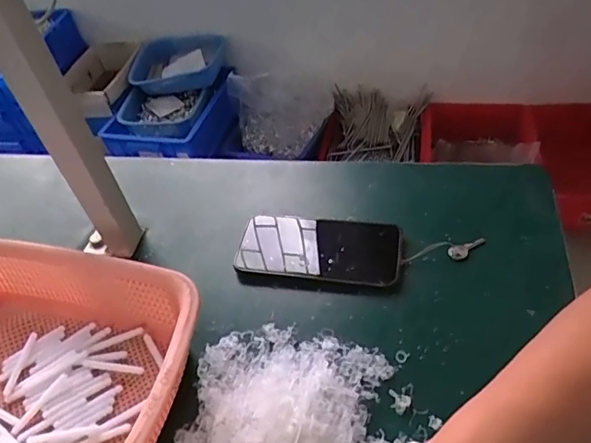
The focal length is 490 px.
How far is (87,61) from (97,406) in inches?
53.62

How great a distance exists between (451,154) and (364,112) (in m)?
0.339

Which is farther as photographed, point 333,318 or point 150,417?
point 333,318

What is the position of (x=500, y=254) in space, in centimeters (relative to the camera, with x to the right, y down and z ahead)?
(19.6, 3.1, 47.2)

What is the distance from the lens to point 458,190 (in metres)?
0.538

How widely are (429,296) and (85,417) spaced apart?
31.0cm

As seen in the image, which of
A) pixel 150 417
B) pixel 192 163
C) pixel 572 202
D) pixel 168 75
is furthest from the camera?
pixel 168 75

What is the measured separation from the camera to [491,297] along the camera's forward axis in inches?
17.31

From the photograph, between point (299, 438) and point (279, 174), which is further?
point (279, 174)

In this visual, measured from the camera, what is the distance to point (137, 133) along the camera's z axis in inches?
53.24

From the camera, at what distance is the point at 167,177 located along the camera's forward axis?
23.69 inches

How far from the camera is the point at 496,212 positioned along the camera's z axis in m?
0.514

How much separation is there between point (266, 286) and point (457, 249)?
0.612 ft

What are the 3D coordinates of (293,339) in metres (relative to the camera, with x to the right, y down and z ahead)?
(-0.002, 0.105, 0.438)

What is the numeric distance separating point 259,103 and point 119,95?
407 millimetres

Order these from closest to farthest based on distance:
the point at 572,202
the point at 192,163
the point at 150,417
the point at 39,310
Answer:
the point at 150,417 < the point at 39,310 < the point at 192,163 < the point at 572,202

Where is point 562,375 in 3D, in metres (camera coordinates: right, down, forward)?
(0.162, 0.093, 0.300)

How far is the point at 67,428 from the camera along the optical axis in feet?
1.313

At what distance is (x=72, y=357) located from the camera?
44.2 centimetres

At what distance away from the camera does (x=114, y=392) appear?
420mm

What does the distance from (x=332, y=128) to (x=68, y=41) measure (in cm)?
81.9

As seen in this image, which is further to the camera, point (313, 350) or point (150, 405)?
point (313, 350)

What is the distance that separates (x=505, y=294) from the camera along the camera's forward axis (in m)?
0.439
